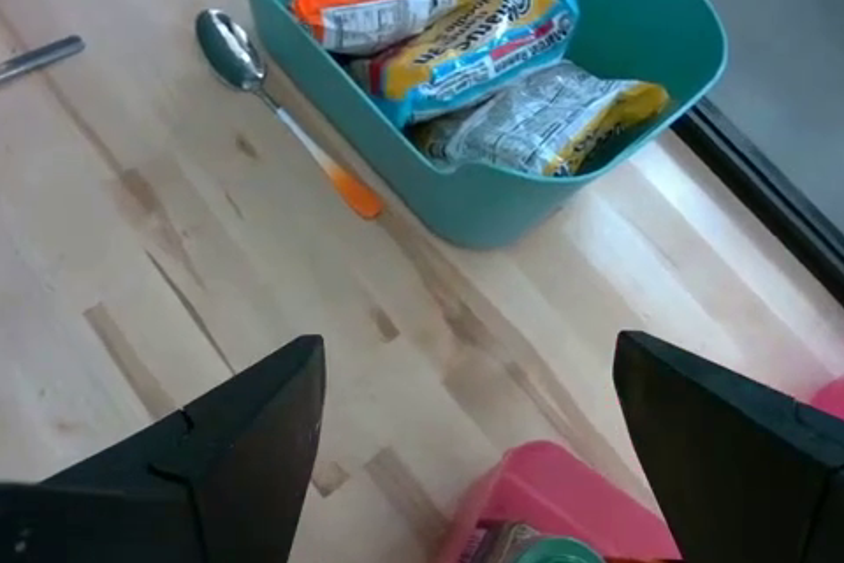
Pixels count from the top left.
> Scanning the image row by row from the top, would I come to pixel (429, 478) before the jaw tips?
no
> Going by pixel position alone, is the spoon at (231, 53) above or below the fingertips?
above
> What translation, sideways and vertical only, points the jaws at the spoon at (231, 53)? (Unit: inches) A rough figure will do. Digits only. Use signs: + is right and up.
-5, 2
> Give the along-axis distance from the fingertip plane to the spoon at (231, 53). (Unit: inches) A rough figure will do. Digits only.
11
